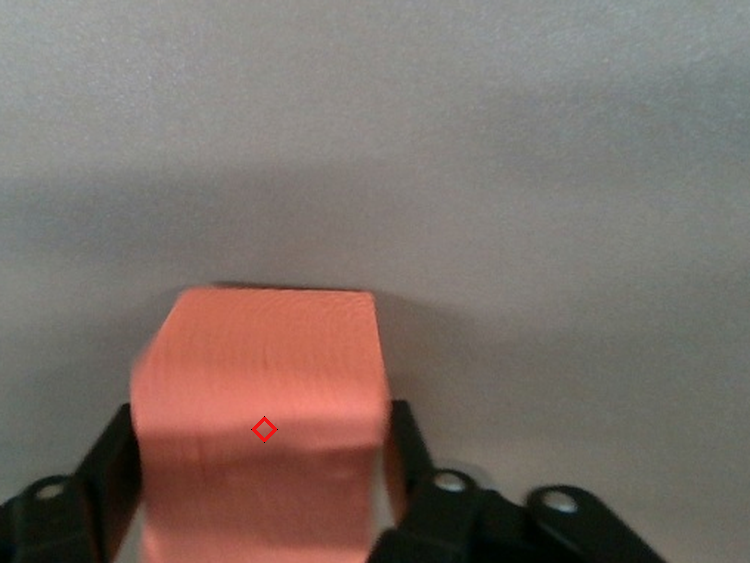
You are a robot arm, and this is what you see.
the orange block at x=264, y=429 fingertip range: 31 millimeters
